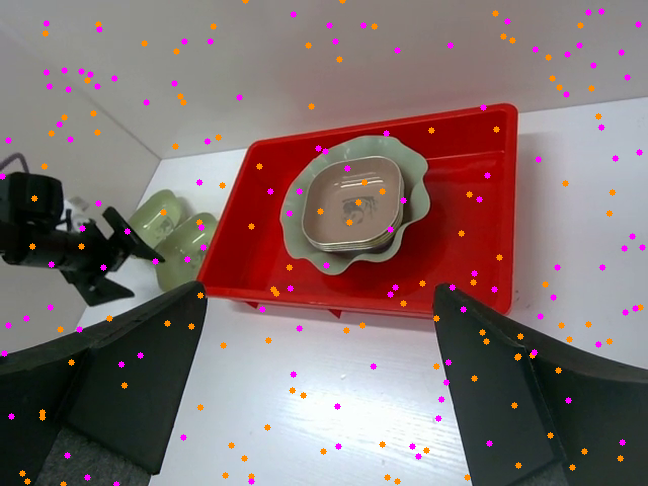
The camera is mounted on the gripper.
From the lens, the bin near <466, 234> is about 527 mm away.
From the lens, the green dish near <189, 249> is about 749 mm away.
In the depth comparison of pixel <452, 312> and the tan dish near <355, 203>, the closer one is pixel <452, 312>.
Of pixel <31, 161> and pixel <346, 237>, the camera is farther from pixel <31, 161>.
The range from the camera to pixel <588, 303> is 429 mm.
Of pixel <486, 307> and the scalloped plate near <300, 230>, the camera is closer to pixel <486, 307>.
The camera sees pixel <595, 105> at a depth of 542 mm.
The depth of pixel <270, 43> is 582 mm.
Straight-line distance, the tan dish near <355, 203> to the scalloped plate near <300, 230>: 91 mm.
